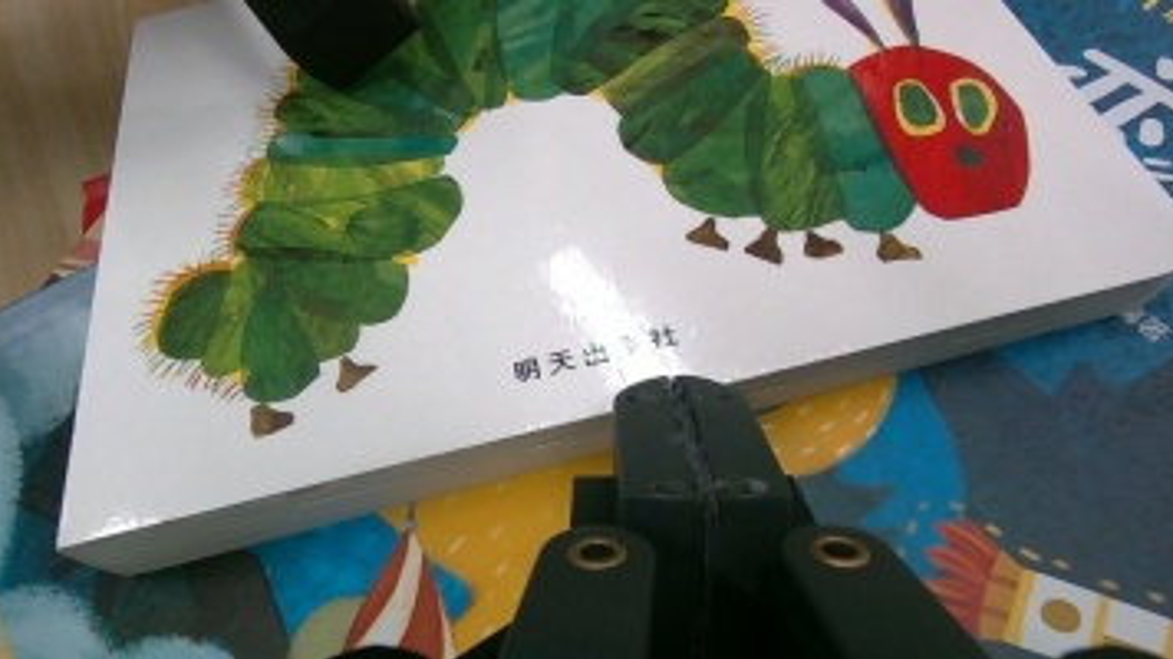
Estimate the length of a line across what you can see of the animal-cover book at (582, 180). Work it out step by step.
Actual size ~ 16.4 cm
Opposite edges: (93, 309), (1046, 58)
Apparent size = sqrt((1046 - 93)**2 + (309 - 58)**2) = 985 px
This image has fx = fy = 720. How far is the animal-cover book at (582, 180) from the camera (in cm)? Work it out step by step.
Depth = focal length * actual size / apparent size = 720 * 16.4 / 985 = 12.0 cm
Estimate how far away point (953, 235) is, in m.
0.104
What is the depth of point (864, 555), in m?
0.064
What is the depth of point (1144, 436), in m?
0.109
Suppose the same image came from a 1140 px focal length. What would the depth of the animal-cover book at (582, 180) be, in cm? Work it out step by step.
Depth = focal length * actual size / apparent size = 1140 * 16.4 / 985 = 19.0 cm
